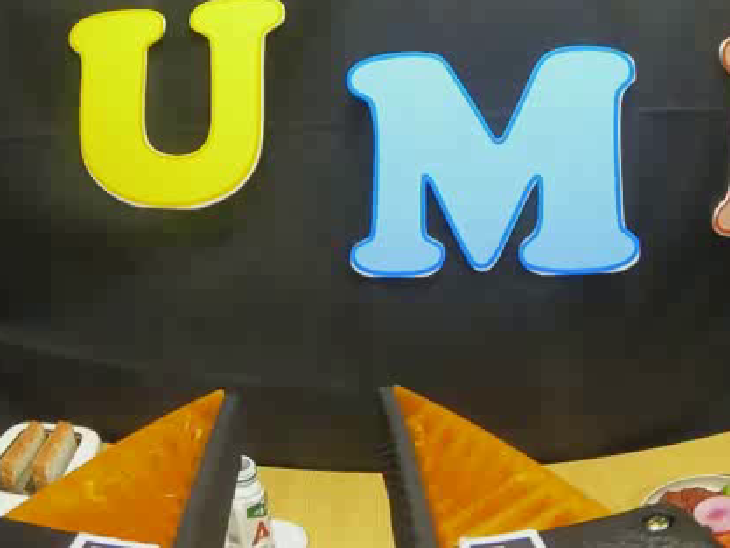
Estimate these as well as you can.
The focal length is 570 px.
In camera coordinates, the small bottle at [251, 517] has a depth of 52.9 cm.
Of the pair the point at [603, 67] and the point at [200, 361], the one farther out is the point at [200, 361].
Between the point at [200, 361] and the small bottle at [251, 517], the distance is 25.2 cm.
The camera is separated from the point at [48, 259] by 65.0 cm.
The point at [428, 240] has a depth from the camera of 62.6 cm.
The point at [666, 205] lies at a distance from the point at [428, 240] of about 29.7 cm.
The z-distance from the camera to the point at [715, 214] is 61.1 cm.
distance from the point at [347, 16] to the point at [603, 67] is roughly 29.5 cm
